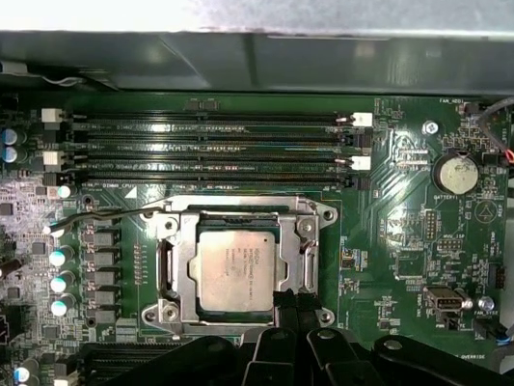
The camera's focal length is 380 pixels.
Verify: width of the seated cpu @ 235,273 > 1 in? Yes.
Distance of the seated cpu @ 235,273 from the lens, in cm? Around 19.4 cm.
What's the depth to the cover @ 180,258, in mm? Around 194 mm.
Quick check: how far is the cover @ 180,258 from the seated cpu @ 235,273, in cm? Around 2.9 cm.
